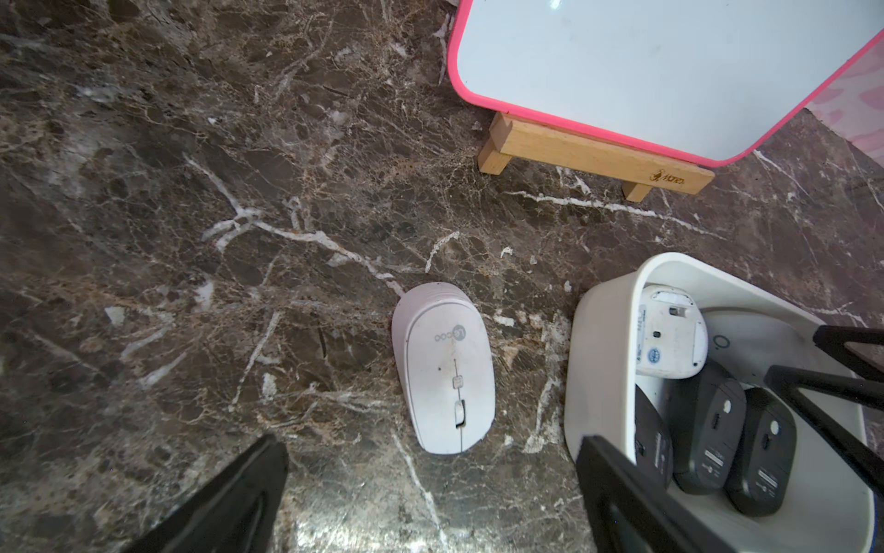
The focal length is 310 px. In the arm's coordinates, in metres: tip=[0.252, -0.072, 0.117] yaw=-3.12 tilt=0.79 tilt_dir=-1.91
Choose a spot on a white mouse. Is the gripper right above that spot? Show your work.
White mouse: at (440, 337)
Going straight down, the gripper lands at: (374, 407)
Error right in the image ≈ 0.031 m
Error up in the image ≈ 0.038 m
Image right, in the arm's axes = (cos(yaw), sin(yaw)) = (cos(-3.12), sin(-3.12)) = (-1.000, -0.022)
Image up, in the arm's axes = (-sin(yaw), cos(yaw)) = (0.022, -1.000)
Move = error right · image right + error up · image up = 0.031 · (-1.000, -0.022) + 0.038 · (0.022, -1.000) = (-0.030, -0.039) m
Target = tip + move = (0.252, -0.072) + (-0.030, -0.039) = (0.222, -0.111) m
Distance to move = √((-0.030)² + (-0.039)²) = 0.049 m
Lined up (within 0.02 m)? 0.049 ≥ 0.02, so no
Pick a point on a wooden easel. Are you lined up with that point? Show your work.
Wooden easel: at (523, 139)
Going straight down, the gripper lands at: (374, 407)
Error right in the image ≈ 0.075 m
Error up in the image ≈ 0.152 m
Image right, in the arm's axes = (cos(yaw), sin(yaw)) = (cos(-3.12), sin(-3.12)) = (-1.000, -0.022)
Image up, in the arm's axes = (-sin(yaw), cos(yaw)) = (0.022, -1.000)
Move = error right · image right + error up · image up = 0.075 · (-1.000, -0.022) + 0.152 · (0.022, -1.000) = (-0.072, -0.154) m
Target = tip + move = (0.252, -0.072) + (-0.072, -0.154) = (0.180, -0.226) m
Distance to move = √((-0.072)² + (-0.154)²) = 0.170 m
Lined up (within 0.02 m)? 0.170 ≥ 0.02, so no
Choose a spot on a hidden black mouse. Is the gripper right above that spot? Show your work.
Hidden black mouse: at (756, 485)
Going straight down, the gripper lands at: (374, 407)
Error right in the image ≈ 0.282 m
Error up in the image ≈ -0.058 m
Image right, in the arm's axes = (cos(yaw), sin(yaw)) = (cos(-3.12), sin(-3.12)) = (-1.000, -0.022)
Image up, in the arm's axes = (-sin(yaw), cos(yaw)) = (0.022, -1.000)
Move = error right · image right + error up · image up = 0.282 · (-1.000, -0.022) + (-0.058) · (0.022, -1.000) = (-0.283, 0.052) m
Target = tip + move = (0.252, -0.072) + (-0.283, 0.052) = (-0.031, -0.020) m
Distance to move = √((-0.283)² + 0.052²) = 0.288 m
Lined up (within 0.02 m)? 0.288 ≥ 0.02, so no
